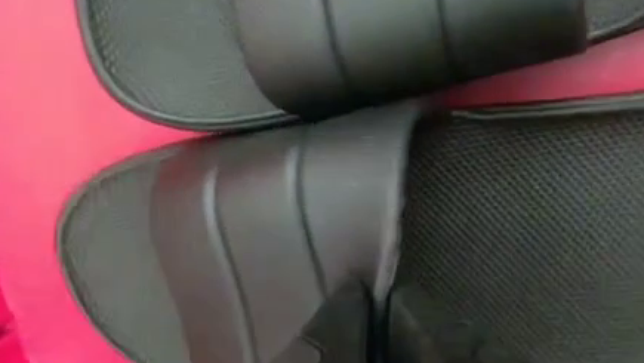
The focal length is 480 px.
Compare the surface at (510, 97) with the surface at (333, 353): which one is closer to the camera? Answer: the surface at (333, 353)
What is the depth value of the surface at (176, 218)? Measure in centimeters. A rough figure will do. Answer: 14 centimetres
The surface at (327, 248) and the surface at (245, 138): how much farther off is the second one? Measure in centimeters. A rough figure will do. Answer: 2 centimetres
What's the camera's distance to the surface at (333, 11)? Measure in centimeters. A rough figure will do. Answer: 11 centimetres
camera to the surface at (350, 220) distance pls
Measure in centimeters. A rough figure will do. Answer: 11 centimetres
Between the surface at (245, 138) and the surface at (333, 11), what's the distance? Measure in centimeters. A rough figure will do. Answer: 5 centimetres
